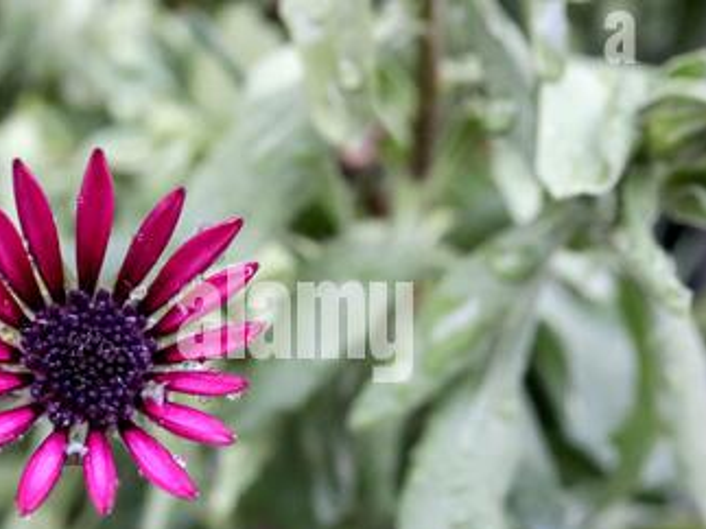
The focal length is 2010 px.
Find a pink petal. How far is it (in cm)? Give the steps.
Position in the image: (92, 219)
Edges: (88, 289), (99, 149)
Size in the image = √((99 - 88)² + (289 - 149)²) = 140 px
Physical size ≈ 1.7 cm
Depth = focal length · physical size / size in the image = 2010 · 1.7 / 140 = 24.4 cm
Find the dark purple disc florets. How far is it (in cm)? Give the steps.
Position in the image: (88, 359)
Edges: (88, 296), (88, 422)
Size in the image = 422 - 296 = 126 px
Physical size ≈ 1.6 cm
Depth = focal length · physical size / size in the image = 2010 · 1.6 / 126 = 25.5 cm
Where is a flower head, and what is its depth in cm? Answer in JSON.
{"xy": [86, 335], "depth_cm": 25.6}
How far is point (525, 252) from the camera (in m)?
0.365
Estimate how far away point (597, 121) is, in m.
0.348
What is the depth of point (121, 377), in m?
0.257
